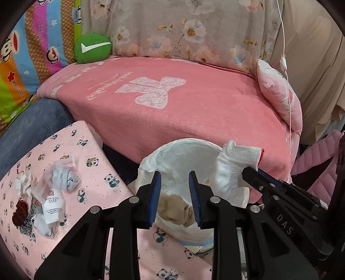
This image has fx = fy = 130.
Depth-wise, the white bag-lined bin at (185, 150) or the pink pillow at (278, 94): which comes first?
the white bag-lined bin
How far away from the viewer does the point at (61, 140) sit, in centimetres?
31.0 centimetres
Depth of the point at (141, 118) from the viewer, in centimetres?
37.5 centimetres
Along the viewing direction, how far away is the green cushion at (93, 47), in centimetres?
72.6 centimetres
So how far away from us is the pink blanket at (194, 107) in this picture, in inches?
16.2 inches
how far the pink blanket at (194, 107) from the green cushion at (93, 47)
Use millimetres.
1043 millimetres
